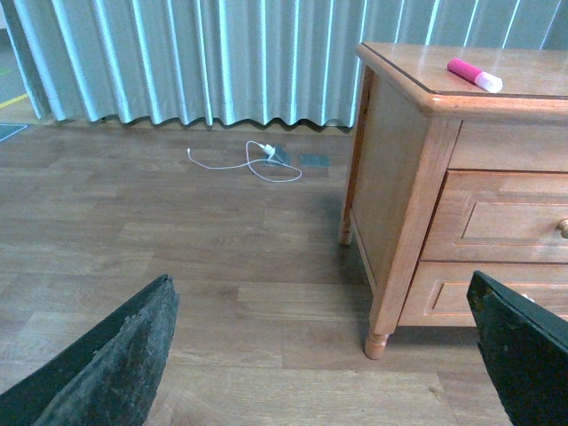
Quick one: depth of point (492, 256)? I need it in metres. Round it. Answer in a sentence.
=> In camera coordinates, point (492, 256) has a depth of 0.52 meters.
Is the pink marker seen at (473, 74) nearer to the point the photo was taken from than point (89, 280)? True or false?
=> True
Is point (141, 200) more in the foreground than point (159, 117)? True or false?
=> True
please estimate depth for point (10, 232)
I need it in metres. Round it. Answer in a sentence.
=> The camera sees point (10, 232) at a depth of 0.99 meters.
